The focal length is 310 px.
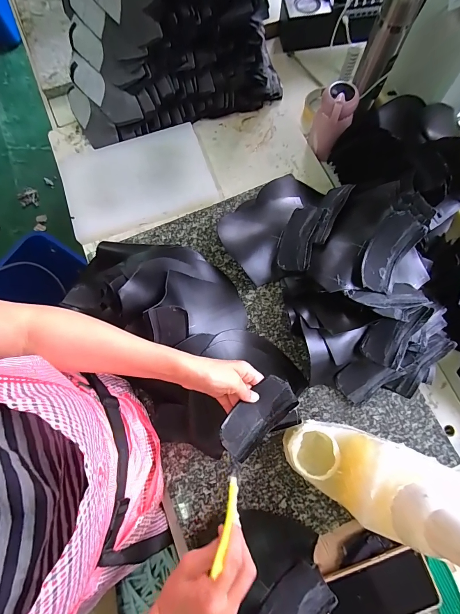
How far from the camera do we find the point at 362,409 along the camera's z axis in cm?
51.5

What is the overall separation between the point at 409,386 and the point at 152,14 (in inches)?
29.37

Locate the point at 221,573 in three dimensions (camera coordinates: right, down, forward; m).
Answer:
(-0.009, 0.270, 0.309)

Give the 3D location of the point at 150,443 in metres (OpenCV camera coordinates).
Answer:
(-0.114, 0.195, 0.437)

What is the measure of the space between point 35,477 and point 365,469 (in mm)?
375

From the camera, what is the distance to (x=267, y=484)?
0.487m

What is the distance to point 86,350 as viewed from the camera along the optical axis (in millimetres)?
366

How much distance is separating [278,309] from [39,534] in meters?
0.448

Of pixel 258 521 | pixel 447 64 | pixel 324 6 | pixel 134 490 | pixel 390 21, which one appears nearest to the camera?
pixel 134 490

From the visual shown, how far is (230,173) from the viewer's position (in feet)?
2.178

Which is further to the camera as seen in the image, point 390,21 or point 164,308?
point 390,21

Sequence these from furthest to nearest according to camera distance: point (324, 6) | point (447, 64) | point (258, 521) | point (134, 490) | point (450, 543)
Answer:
point (324, 6) → point (447, 64) → point (258, 521) → point (134, 490) → point (450, 543)

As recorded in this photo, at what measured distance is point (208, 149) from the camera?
0.678 meters

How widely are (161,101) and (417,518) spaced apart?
0.817m

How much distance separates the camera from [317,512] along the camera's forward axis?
18.69 inches

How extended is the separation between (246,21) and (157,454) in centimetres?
79.6

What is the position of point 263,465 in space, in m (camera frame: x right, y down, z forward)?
(0.054, 0.256, 0.494)

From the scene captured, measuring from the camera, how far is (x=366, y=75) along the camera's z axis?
2.088 ft

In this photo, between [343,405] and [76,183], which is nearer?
[343,405]

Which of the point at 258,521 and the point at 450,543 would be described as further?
the point at 258,521

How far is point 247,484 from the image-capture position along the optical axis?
48.6cm

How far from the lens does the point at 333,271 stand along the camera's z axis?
0.507m

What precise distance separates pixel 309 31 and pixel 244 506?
1.069m
